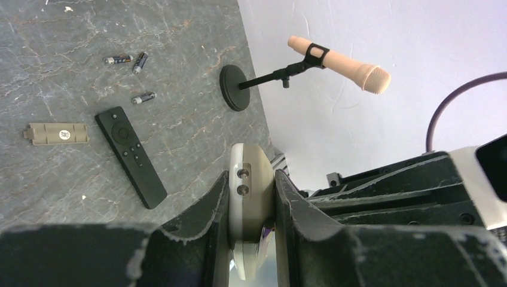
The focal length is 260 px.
The black remote length in millimeters? Tell me briefly.

It's about 149 millimetres long.

Planning a pinch grasp: is the black remote narrower than the 70 millimetres finger gap?

yes

Which is more close to camera, the battery at (143, 56) or the black remote? Tell me briefly.

Pretty sure it's the black remote.

